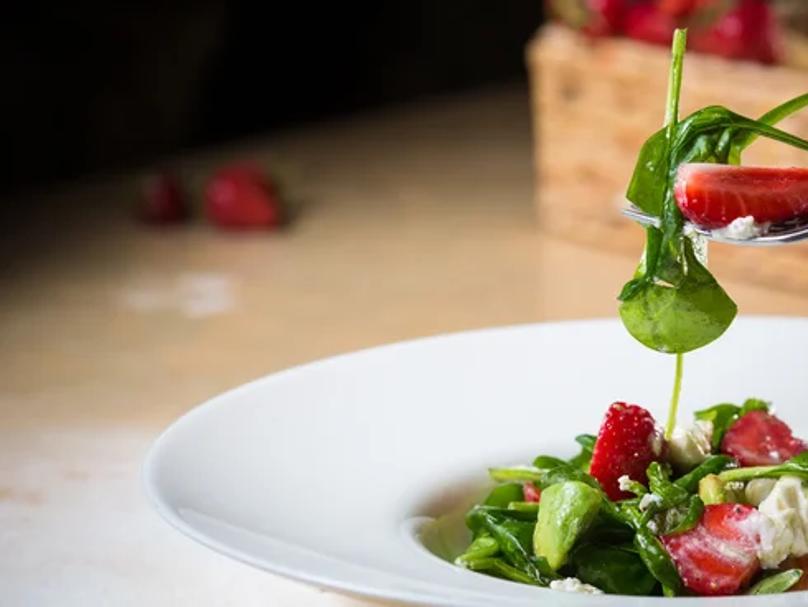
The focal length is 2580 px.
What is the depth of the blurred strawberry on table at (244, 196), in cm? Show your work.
Edges: (204, 195), (281, 196)
Actual size ≈ 3.1 cm
Apparent size = √((281 − 204)² + (196 − 195)²) = 77 px
Distance from the camera = focal length × actual size ÷ apparent size = 2580 × 3.1 ÷ 77 = 103.9 cm
